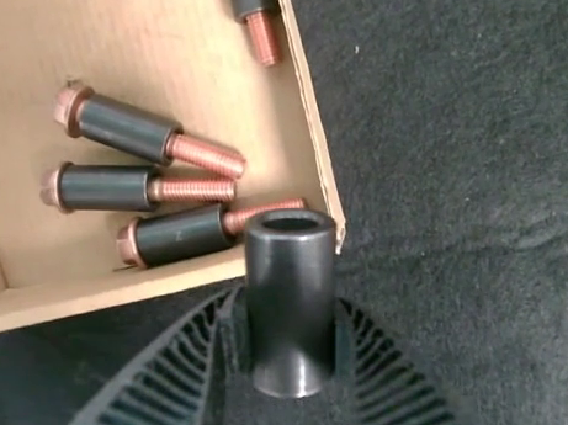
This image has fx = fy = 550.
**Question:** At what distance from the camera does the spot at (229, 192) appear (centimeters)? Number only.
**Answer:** 22

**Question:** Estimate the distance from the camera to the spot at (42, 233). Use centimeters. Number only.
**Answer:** 24

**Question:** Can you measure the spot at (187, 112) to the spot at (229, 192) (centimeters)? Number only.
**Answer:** 4

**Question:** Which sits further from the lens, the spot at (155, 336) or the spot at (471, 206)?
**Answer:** spot at (155, 336)

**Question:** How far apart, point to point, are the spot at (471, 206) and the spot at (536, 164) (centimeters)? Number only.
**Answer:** 3

